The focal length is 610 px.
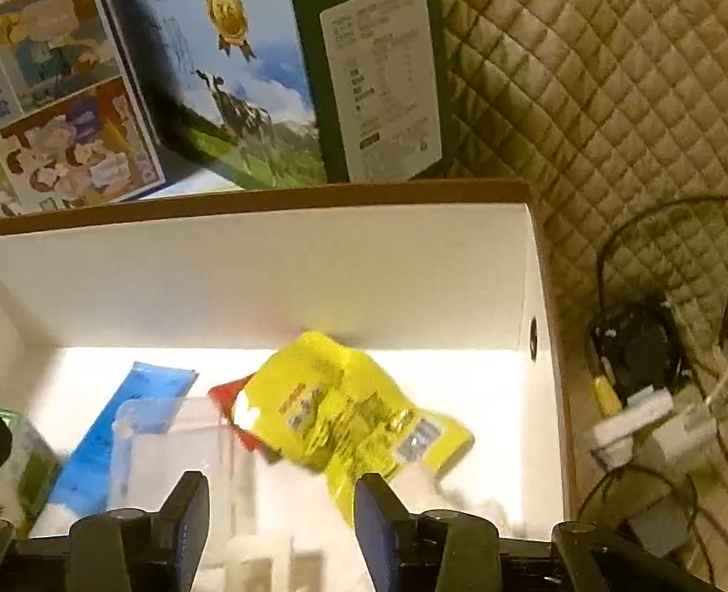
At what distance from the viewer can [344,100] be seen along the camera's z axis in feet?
1.263

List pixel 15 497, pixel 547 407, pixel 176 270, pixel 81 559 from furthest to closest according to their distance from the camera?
1. pixel 176 270
2. pixel 15 497
3. pixel 547 407
4. pixel 81 559

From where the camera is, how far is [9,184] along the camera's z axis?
0.460m

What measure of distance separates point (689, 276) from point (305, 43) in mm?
545

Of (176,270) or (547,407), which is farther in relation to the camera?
(176,270)

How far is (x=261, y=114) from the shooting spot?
0.419m

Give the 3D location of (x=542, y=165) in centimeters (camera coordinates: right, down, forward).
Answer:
(17.4, -12.6, 57.5)

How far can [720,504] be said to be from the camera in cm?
58.4

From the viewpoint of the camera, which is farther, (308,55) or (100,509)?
(308,55)

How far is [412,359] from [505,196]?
0.121 m

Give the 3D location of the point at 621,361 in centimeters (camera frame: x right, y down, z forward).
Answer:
(30.6, 7.3, 68.9)

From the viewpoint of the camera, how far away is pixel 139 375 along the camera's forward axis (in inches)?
14.58

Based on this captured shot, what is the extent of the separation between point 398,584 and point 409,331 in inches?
10.31

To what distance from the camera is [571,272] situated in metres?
0.667

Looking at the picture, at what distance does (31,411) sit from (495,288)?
0.988 ft

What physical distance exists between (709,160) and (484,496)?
0.483 m

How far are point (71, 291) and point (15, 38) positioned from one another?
0.216m

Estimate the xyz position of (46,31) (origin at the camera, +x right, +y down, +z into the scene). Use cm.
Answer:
(-23.5, -20.8, 40.1)

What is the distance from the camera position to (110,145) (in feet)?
1.597

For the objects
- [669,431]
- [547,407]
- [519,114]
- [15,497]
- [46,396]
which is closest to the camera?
[547,407]

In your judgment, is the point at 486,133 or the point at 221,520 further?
the point at 486,133

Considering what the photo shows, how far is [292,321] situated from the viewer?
0.356 meters

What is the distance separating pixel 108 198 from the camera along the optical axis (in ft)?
1.694
